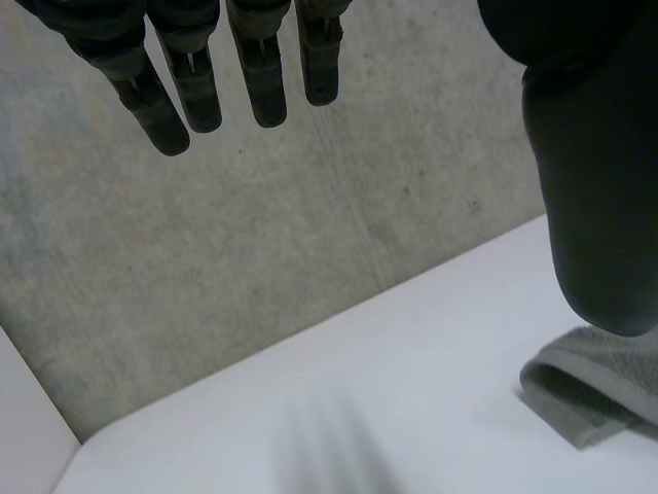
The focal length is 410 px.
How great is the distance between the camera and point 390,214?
0.70 meters

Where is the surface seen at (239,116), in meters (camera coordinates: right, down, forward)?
(-0.140, -0.206, 0.621)

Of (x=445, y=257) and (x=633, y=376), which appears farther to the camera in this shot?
(x=445, y=257)

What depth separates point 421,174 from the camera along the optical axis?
700 millimetres

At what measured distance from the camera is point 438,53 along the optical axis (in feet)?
2.19

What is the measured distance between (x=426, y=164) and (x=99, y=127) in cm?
51.7

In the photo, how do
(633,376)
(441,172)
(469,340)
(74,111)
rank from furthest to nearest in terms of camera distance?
(441,172) → (74,111) → (469,340) → (633,376)

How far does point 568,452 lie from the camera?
0.956 feet

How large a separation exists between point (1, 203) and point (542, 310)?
74.5 centimetres

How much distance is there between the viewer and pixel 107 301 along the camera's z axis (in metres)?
0.63

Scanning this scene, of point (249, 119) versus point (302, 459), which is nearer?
point (302, 459)

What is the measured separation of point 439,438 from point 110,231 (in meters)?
0.54

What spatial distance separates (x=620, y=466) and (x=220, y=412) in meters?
0.45

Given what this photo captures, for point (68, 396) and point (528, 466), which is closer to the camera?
point (528, 466)

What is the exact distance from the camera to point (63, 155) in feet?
1.90

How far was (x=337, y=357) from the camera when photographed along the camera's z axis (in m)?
0.56

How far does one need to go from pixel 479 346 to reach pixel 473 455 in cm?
15.3

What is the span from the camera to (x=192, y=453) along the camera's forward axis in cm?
48.6

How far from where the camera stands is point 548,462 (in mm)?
291

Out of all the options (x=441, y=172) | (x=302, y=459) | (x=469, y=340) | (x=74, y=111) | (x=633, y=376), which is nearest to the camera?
(x=633, y=376)

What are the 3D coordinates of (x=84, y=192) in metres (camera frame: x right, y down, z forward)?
(-0.364, -0.085, 0.595)

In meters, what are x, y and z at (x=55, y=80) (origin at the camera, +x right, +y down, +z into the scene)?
(-0.386, -0.238, 0.562)

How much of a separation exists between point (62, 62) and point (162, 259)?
12.16 inches
